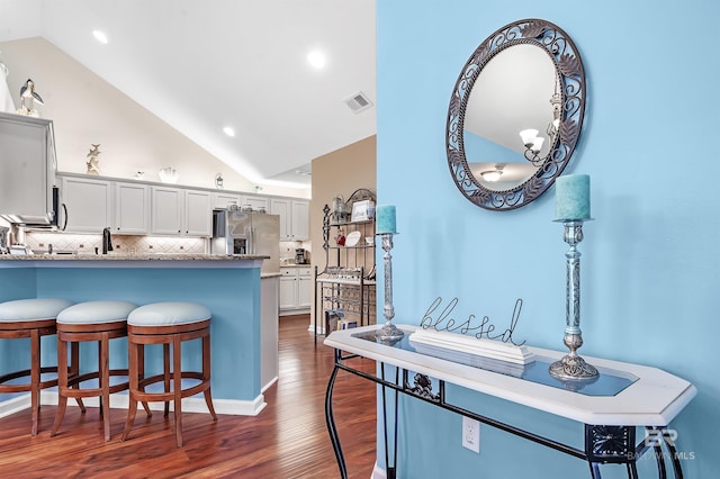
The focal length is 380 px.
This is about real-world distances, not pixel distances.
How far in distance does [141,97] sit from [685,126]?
688cm

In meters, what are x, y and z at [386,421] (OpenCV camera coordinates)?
(0.12, 0.86, 1.81)

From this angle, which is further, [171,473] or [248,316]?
[248,316]

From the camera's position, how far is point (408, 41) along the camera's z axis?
1.80 metres

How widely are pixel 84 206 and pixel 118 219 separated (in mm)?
456

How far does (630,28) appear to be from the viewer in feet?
3.63

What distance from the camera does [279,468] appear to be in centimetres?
194

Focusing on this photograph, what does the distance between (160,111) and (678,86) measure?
6853 mm

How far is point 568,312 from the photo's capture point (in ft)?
3.31

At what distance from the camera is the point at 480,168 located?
1479 mm

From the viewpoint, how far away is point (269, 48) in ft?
12.9

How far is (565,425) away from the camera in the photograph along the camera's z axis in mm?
1216

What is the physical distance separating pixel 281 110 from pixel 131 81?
2.62 meters

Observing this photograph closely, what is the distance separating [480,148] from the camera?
1480mm

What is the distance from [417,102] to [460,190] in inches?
19.8

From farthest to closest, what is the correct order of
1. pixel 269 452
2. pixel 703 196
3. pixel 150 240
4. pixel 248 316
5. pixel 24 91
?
pixel 150 240
pixel 24 91
pixel 248 316
pixel 269 452
pixel 703 196

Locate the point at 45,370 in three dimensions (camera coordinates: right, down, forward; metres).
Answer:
(-2.15, 0.90, 2.62)

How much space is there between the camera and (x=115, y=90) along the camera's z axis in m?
6.12

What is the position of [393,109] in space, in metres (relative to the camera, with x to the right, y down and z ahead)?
(0.16, -0.64, 1.90)

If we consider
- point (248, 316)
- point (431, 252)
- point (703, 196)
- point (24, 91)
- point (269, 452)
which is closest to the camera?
point (703, 196)

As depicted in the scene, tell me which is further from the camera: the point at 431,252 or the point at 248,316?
the point at 248,316

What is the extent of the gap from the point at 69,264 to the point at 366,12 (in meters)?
2.96
